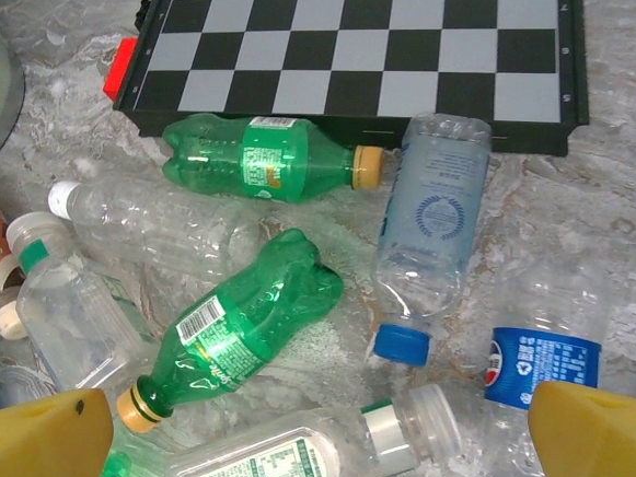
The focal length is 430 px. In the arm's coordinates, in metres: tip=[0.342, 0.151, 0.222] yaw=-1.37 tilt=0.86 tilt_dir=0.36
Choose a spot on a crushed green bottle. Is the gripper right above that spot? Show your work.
Crushed green bottle: pixel (238, 332)
Where the gripper would land: (372, 416)
Offset right in the image ≈ -0.073 m
Offset up in the image ≈ 0.048 m
Image right, in the arm's axes = (cos(yaw), sin(yaw)) = (cos(-1.37), sin(-1.37)) = (0.199, -0.980)
Image up, in the arm's axes = (-sin(yaw), cos(yaw)) = (0.980, 0.199)
Move = offset right × image right + offset up × image up = -0.073 × (0.199, -0.980) + 0.048 × (0.980, 0.199) = (0.033, 0.081) m
Goal = tip + move = (0.342, 0.151) + (0.033, 0.081) = (0.375, 0.232) m
Distance to move = √(0.033² + 0.081²) = 0.087 m
Lined up (within 0.02 m)? 0.087 ≥ 0.02, so no
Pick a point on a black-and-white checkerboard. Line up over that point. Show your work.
Black-and-white checkerboard: pixel (358, 47)
Where the gripper would land: (372, 416)
Offset right in the image ≈ 0.010 m, after correcting for the viewing angle (in raw pixels, the point is left of the landing spot)
Offset up in the image ≈ 0.264 m
Image right, in the arm's axes = (cos(yaw), sin(yaw)) = (cos(-1.37), sin(-1.37)) = (0.199, -0.980)
Image up, in the arm's axes = (-sin(yaw), cos(yaw)) = (0.980, 0.199)
Move = offset right × image right + offset up × image up = 0.010 × (0.199, -0.980) + 0.264 × (0.980, 0.199) = (0.261, 0.043) m
Goal = tip + move = (0.342, 0.151) + (0.261, 0.043) = (0.603, 0.194) m
Distance to move = √(0.261² + 0.043²) = 0.265 m
Lined up before the move (within 0.02 m)? 0.265 ≥ 0.02, so no
